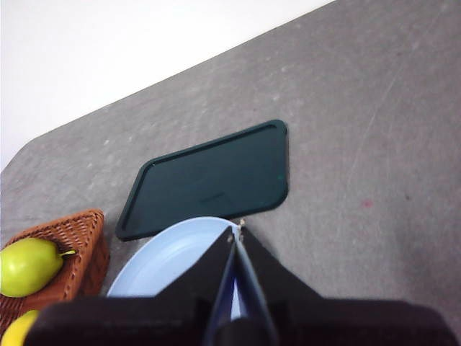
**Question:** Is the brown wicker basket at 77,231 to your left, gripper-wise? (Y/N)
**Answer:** Y

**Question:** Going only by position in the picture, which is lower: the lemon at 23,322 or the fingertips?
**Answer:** the lemon at 23,322

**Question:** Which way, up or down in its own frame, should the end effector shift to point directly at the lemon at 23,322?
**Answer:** down

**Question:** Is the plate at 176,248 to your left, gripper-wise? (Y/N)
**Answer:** Y

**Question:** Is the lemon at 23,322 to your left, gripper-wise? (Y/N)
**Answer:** Y

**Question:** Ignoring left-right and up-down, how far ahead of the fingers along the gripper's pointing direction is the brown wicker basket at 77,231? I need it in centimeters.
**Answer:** 29.8

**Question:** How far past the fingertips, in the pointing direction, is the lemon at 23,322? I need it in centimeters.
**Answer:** 16.6

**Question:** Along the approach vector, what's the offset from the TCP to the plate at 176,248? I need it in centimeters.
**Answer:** 24.4

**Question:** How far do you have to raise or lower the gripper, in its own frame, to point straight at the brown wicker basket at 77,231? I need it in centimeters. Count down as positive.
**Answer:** 17.4

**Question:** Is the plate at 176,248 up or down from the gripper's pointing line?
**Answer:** down

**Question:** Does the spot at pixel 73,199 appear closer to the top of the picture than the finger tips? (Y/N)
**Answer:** Y

